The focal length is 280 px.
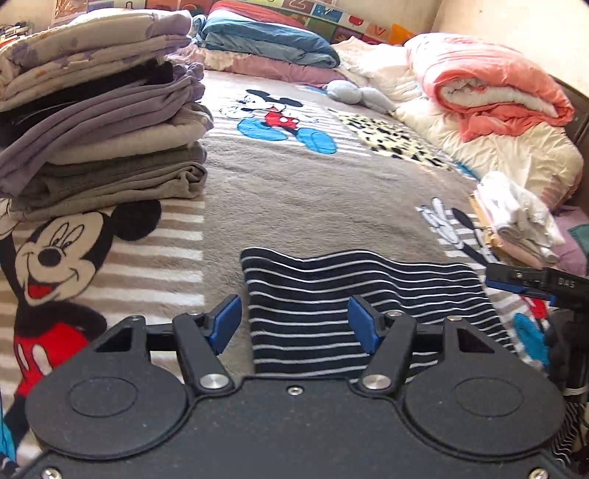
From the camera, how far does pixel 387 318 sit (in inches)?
3.83

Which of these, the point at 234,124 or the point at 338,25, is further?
the point at 338,25

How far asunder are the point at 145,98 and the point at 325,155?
0.32 metres

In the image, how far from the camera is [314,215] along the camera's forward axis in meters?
0.32

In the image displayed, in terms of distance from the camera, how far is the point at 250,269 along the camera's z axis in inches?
8.00

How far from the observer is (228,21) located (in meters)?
0.75

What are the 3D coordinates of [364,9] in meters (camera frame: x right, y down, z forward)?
(0.396, -1.319, 1.148)

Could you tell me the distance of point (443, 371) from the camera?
2.29 inches

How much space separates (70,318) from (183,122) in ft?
0.72

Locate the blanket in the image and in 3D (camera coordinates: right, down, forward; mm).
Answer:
[313,192], at (22, -59, 354)

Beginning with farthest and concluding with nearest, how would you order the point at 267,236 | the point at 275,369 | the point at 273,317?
the point at 267,236, the point at 273,317, the point at 275,369

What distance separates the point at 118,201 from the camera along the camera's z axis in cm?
22.4

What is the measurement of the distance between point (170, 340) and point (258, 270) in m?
0.12

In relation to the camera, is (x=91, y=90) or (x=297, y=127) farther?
(x=297, y=127)

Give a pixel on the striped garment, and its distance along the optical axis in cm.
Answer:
(325, 292), 22.6 cm

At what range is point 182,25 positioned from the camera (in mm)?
206

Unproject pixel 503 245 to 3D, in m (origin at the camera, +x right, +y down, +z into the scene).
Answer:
(0.363, 0.015, 0.381)

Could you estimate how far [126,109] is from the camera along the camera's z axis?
0.21 m

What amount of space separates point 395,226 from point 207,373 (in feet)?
1.13
